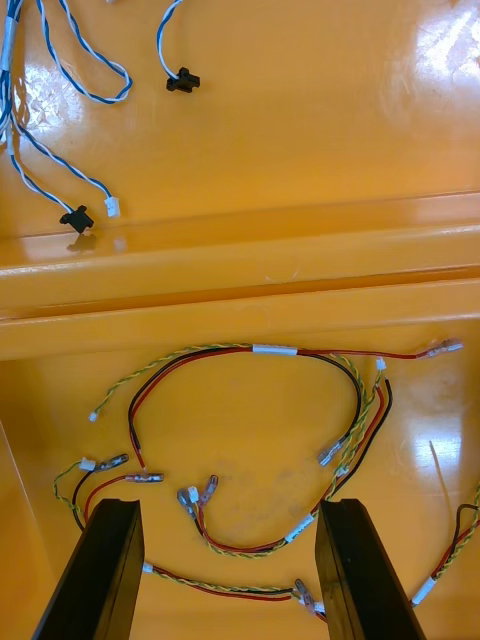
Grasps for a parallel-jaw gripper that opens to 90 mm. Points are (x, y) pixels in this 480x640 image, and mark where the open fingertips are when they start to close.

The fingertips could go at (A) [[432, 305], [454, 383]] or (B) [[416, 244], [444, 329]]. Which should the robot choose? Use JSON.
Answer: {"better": "A", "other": "misses"}

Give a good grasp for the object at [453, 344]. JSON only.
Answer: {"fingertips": [[433, 326], [449, 366]]}

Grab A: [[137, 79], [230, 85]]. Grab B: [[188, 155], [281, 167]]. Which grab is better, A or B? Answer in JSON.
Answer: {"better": "A", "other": "misses"}

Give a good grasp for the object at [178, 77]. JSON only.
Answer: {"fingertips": [[183, 121], [185, 42]]}

